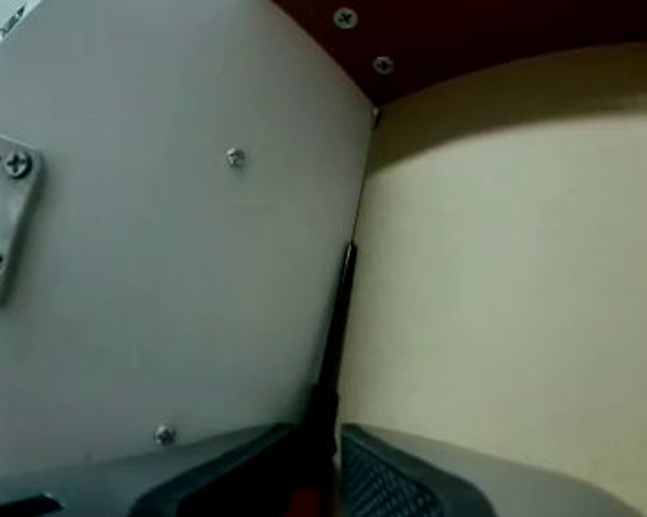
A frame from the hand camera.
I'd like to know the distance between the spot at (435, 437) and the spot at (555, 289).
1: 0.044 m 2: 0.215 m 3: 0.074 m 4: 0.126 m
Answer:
3
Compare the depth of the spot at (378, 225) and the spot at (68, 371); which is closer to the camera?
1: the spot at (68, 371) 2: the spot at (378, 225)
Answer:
1
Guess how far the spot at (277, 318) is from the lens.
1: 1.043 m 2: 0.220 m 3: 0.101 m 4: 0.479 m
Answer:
3
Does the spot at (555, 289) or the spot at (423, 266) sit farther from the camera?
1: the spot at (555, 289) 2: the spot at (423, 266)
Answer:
2
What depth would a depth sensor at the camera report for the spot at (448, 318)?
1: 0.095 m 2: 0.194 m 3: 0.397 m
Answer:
1
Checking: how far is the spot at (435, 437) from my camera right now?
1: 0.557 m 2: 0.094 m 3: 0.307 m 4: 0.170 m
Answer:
2
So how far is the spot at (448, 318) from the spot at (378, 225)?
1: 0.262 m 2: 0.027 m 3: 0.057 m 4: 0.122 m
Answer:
3
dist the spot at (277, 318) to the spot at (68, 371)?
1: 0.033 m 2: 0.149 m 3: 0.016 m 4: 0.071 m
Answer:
4
